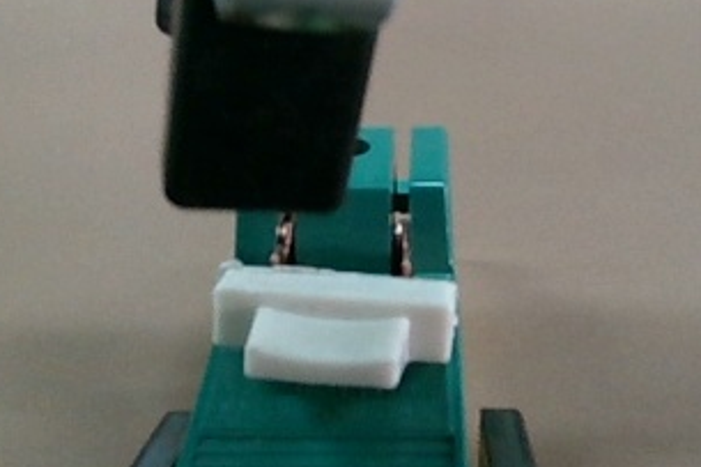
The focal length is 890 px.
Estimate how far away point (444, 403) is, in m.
0.14
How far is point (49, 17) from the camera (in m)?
0.42
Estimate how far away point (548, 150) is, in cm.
28.9
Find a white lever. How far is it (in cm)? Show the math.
Position in the image: (336, 332)
Edges: (214, 317), (452, 337)
Span in the image = sqrt((452 - 214)^2 + (337 - 317)^2) = 239 px
Actual span ≈ 3.7 cm
Distance = focal length * actual span / span in the image = 890 * 3.7 / 239 = 13.8 cm
